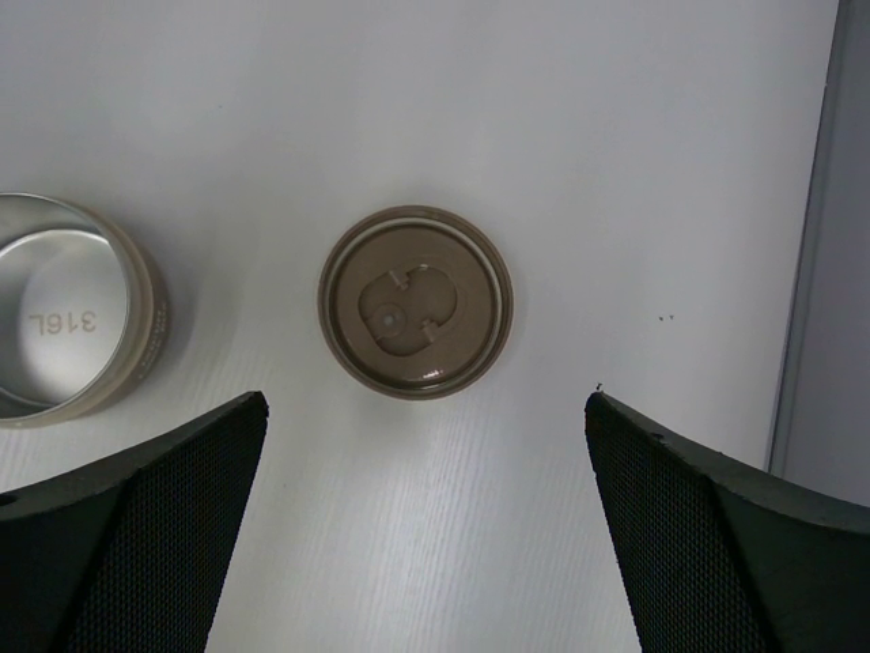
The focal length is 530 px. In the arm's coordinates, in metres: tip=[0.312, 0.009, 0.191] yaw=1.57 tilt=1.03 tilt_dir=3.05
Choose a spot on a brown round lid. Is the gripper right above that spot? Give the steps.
Brown round lid: at (415, 285)
Going straight down, the gripper lands at: (378, 407)
Gap right in the picture ≈ 0.021 m
Gap up in the picture ≈ 0.075 m
Picture right, in the arm's axes = (cos(yaw), sin(yaw)) = (cos(1.57), sin(1.57)) = (0.001, 1.000)
Picture up, in the arm's axes = (-sin(yaw), cos(yaw)) = (-1.000, 0.001)
Move = gap right · picture right + gap up · picture up = 0.021 · (0.001, 1.000) + 0.075 · (-1.000, 0.001) = (-0.075, 0.021) m
New position = tip + move = (0.312, 0.009) + (-0.075, 0.021) = (0.237, 0.030) m
Length of the move = √((-0.075)² + 0.021²) = 0.078 m
Lined up (within 0.02 m)? 0.078 ≥ 0.02, so no
